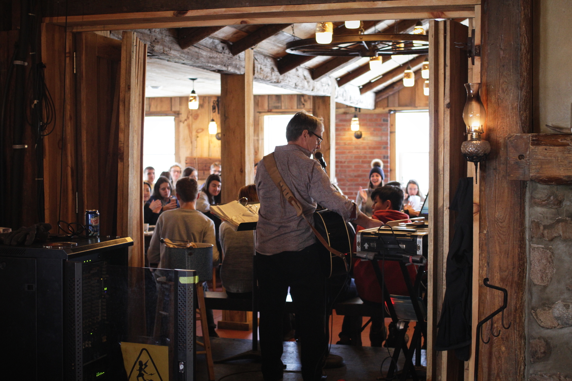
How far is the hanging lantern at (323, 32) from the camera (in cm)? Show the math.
Edge pixels: (324, 22), (324, 44)
Actual span across the line of sight ≈ 17.4 cm
Span in the image = 44 − 22 = 22 px
Focal length ≈ 540 px
Distance = focal length × actual span / span in the image = 540 × 17.4 / 22 = 427.1 cm
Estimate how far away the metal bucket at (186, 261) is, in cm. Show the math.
Edge pixels: (165, 262), (212, 262)
Actual span across the line of sight ≈ 26.1 cm
Span in the image = 212 − 165 = 47 px
Distance = focal length × actual span / span in the image = 540 × 26.1 / 47 = 299.9 cm
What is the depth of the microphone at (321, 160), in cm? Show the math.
Edge pixels: (314, 153), (326, 169)
Actual span across the line of sight ≈ 12.1 cm
Span in the image = √((326 − 314)² + (169 − 153)²) = 20 px
Distance = focal length × actual span / span in the image = 540 × 12.1 / 20 = 326.7 cm
